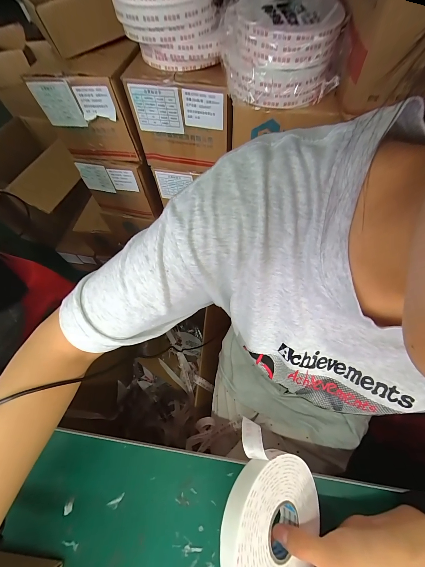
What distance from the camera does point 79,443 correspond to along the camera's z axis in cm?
28.6

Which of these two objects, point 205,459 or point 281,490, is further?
point 205,459

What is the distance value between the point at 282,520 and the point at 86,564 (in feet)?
0.703

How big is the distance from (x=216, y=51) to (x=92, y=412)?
0.934 m

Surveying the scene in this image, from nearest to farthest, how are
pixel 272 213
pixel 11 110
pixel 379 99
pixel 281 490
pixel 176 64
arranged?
pixel 272 213 → pixel 281 490 → pixel 379 99 → pixel 176 64 → pixel 11 110

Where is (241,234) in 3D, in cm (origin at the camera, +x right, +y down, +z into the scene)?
(2.2, -3.4, 17.5)

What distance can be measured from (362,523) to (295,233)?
0.281 m

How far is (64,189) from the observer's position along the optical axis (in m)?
1.120

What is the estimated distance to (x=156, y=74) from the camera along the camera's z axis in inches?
18.93

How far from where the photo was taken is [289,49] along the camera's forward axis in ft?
1.242

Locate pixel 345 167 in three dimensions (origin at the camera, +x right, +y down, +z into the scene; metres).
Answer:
(0.090, -0.076, 0.160)

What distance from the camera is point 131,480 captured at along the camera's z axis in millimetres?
263

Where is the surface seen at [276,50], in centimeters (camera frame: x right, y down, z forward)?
(9.8, -34.3, 38.0)

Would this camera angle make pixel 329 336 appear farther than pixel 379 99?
No

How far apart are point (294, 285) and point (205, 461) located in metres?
0.239

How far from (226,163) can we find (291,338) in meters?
0.173

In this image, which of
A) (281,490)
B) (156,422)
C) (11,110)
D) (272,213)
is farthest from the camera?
(11,110)

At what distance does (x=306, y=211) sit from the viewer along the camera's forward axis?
6.75 inches

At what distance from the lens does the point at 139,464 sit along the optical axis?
0.882 feet

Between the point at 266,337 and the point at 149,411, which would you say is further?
the point at 149,411

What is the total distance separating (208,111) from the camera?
0.491 m

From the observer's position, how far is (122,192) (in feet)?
2.404

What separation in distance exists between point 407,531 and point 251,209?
31.6cm
